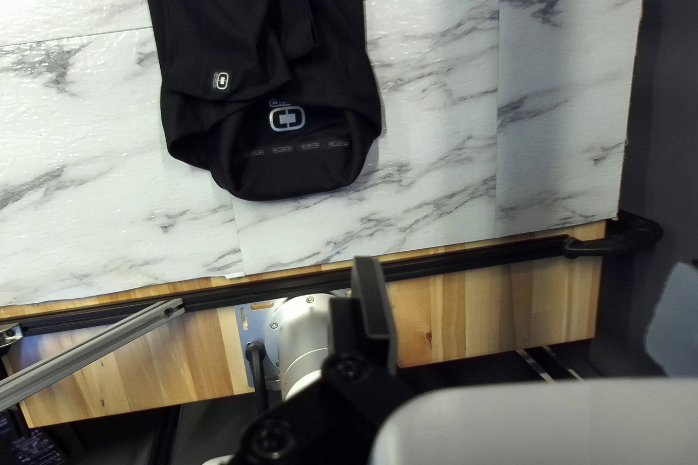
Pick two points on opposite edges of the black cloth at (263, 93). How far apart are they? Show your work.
Real span ≈ 21.6 cm
Endpoints: (161, 105), (375, 82)
Span in pixels = √((375 − 161)² + (105 − 82)²) = 215 px
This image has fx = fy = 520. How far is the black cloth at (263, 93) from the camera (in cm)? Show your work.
Distance from the camera = focal length × real span / span in pixels = 520 × 21.6 / 215 = 52.2 cm
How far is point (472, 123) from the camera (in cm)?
56.9
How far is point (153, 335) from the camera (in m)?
0.638
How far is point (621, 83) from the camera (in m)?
0.567
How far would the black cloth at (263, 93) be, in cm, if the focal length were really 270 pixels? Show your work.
Distance from the camera = focal length × real span / span in pixels = 270 × 21.6 / 215 = 27.1 cm
